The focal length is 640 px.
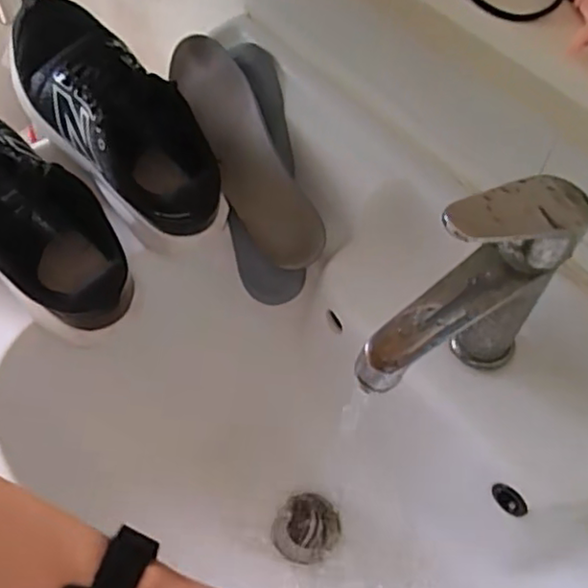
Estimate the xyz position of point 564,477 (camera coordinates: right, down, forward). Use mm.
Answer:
(203, 137, 477)

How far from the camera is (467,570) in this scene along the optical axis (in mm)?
567

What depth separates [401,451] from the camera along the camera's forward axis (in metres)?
0.55

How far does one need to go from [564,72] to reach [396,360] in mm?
176

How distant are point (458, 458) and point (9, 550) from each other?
34.6 centimetres

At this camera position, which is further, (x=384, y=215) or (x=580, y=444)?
(x=384, y=215)

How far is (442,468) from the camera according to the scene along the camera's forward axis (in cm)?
52.9

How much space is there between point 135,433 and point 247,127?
305 mm

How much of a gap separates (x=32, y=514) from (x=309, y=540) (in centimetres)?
34.8

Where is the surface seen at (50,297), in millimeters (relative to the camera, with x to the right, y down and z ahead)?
(-187, 2, 503)

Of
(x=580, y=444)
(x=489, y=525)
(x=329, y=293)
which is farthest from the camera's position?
(x=329, y=293)

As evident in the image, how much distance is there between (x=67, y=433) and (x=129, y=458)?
5.9 centimetres

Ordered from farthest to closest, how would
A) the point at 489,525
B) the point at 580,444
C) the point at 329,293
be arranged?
1. the point at 329,293
2. the point at 489,525
3. the point at 580,444

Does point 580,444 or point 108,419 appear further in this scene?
point 108,419

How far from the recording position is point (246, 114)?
0.62 metres

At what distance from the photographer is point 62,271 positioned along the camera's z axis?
54.4cm

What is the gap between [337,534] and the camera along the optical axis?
59.4 centimetres

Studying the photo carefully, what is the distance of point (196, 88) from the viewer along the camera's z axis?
25.41 inches

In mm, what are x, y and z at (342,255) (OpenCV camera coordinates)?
(45, -36, 583)

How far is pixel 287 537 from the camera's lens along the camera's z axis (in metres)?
0.60

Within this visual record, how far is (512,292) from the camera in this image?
0.39 meters

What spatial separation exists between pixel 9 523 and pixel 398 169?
40.0 centimetres

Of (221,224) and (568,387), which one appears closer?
(568,387)
